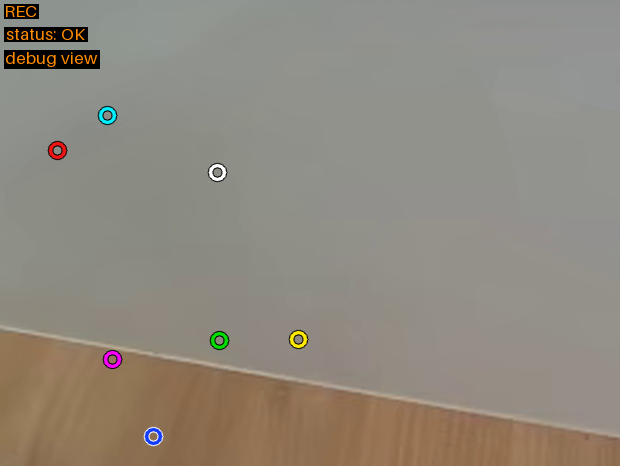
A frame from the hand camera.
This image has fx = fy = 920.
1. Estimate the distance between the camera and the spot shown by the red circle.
45.1 cm
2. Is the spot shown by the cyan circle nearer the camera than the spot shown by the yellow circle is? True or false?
true
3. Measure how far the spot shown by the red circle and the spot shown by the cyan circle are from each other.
3.8 cm
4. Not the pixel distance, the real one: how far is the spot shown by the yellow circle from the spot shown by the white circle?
11.3 cm
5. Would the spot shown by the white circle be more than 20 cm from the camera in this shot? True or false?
true
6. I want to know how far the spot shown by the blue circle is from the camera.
50.4 cm
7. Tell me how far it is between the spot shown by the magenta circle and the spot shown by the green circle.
6.6 cm
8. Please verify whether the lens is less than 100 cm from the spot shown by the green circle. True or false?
true
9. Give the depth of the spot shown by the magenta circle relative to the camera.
54.4 cm
